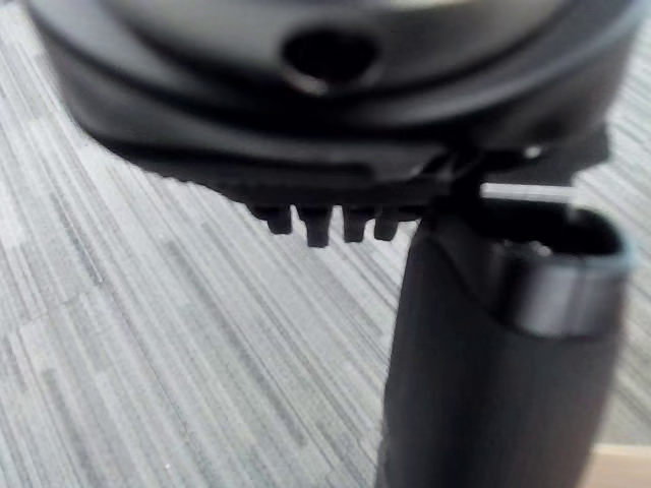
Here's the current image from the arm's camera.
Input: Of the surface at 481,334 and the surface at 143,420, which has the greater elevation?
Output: the surface at 481,334
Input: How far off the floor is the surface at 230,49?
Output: 52.9 centimetres
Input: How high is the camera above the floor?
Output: 55.0 centimetres
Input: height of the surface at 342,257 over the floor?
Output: 0.0 centimetres
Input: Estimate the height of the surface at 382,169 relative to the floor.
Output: 51.4 centimetres
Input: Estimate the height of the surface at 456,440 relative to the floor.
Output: 49.4 centimetres
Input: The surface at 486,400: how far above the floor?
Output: 50.2 centimetres
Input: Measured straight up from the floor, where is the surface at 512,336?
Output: 51.1 centimetres
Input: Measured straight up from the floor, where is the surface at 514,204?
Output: 51.0 centimetres
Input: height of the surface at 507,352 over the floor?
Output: 50.9 centimetres
